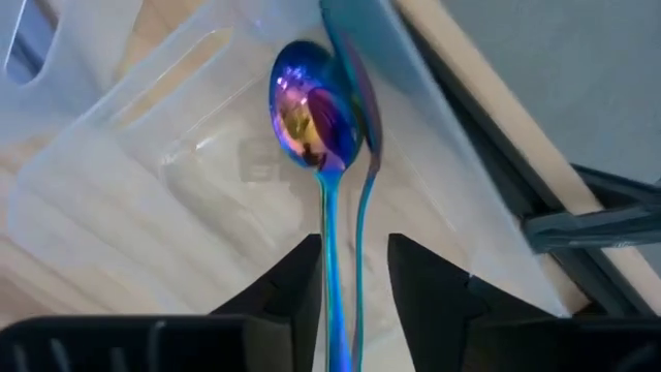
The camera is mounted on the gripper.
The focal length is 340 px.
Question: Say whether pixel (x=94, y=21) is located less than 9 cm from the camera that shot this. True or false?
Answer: false

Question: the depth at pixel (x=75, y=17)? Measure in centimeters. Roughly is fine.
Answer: 17 cm

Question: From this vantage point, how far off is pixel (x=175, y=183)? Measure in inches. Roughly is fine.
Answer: 8 in

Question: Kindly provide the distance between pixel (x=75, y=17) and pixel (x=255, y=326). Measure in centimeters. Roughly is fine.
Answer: 21 cm

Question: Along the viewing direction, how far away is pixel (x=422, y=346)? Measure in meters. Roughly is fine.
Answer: 0.08 m

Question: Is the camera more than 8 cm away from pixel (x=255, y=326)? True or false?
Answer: false

